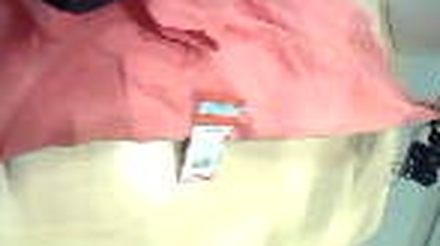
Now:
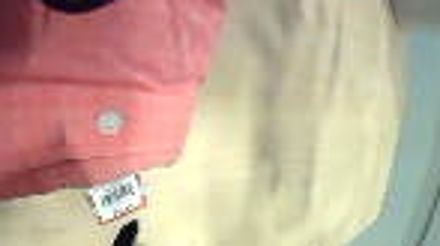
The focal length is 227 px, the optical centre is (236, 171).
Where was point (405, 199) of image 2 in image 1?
[406, 213]
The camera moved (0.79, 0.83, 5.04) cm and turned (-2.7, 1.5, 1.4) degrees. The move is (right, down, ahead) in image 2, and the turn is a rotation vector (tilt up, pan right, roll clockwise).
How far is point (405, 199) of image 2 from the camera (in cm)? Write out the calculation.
Match in image 1: (406, 213)
Lens distortion: too large to triangulate
Depth: about 92.6 cm
